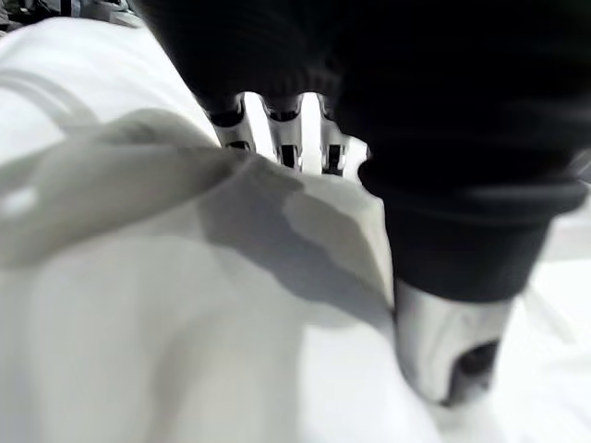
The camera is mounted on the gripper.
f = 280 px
- Of the two, the spot at pixel (x=461, y=404) and the spot at pixel (x=36, y=150), which one is farther back?
- the spot at pixel (x=36, y=150)
- Can you tell how far the spot at pixel (x=7, y=185) is from the camera?
- 12.5 cm
- Distance, the spot at pixel (x=36, y=150) to the spot at pixel (x=221, y=300)?
- 13.3 cm
